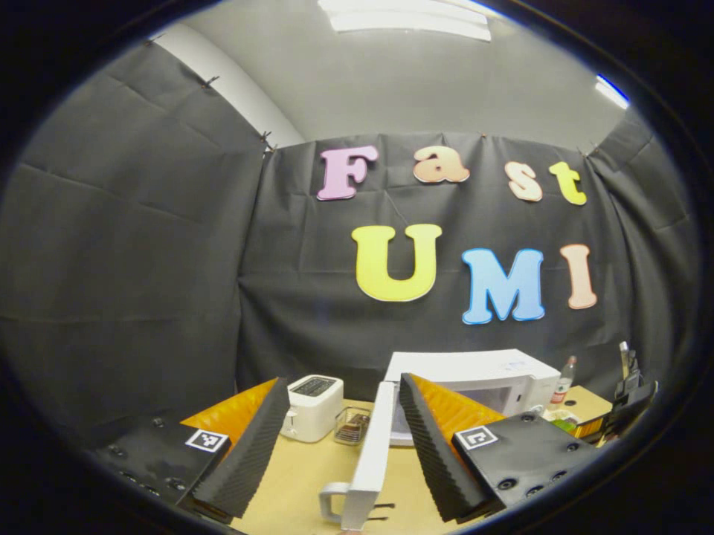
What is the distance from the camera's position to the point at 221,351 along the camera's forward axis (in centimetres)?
79.2

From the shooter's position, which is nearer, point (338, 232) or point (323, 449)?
point (323, 449)

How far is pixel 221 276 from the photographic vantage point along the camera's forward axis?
856 millimetres

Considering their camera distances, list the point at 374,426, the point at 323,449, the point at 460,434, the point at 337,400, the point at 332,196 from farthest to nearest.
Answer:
the point at 332,196 > the point at 337,400 > the point at 323,449 > the point at 374,426 > the point at 460,434

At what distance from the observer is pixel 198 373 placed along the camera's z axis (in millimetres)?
662

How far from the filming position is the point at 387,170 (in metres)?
1.026

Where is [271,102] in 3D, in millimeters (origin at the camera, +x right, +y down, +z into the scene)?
(-905, -2089, 1902)

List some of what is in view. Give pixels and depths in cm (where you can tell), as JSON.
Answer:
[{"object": "microwave", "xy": [482, 372], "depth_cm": 45.2}, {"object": "bottle", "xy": [562, 388]}, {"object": "door", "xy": [374, 461]}, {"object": "small clear container", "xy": [352, 426]}, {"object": "white toaster", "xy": [311, 406], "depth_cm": 47.1}]

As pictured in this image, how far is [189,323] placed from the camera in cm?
67.6

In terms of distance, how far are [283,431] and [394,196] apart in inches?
41.19

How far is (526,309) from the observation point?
2.437ft

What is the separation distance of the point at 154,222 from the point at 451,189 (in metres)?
1.162

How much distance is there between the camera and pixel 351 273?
35.63 inches

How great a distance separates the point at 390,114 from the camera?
2.098m

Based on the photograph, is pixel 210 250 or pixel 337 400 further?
pixel 210 250

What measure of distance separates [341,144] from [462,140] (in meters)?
0.658

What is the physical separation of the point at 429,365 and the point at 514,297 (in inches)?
19.41

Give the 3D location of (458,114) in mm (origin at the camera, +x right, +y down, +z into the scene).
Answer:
(1123, -1857, 1877)
